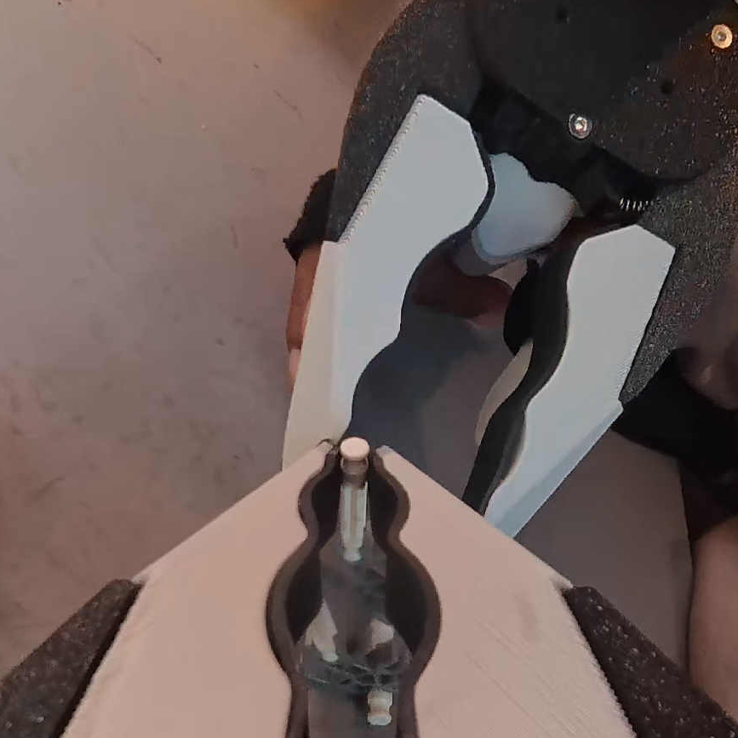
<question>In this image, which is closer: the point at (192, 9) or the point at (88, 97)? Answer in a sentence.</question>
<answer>Between the point at (192, 9) and the point at (88, 97), the one more in the foreground is the point at (88, 97).</answer>
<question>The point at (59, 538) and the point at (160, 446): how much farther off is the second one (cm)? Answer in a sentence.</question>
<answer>The distance from the camera to the point at (160, 446) minus the distance to the point at (59, 538) comes out to 3.1 centimeters.</answer>
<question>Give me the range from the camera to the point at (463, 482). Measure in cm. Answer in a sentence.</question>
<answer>The camera sees the point at (463, 482) at a depth of 24.9 centimeters.</answer>
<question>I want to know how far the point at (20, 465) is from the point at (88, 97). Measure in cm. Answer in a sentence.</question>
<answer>The distance separating the point at (20, 465) and the point at (88, 97) is roughly 13.9 centimeters.</answer>
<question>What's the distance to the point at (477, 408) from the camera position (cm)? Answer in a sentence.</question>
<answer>The image puts the point at (477, 408) at a depth of 28.3 centimeters.</answer>
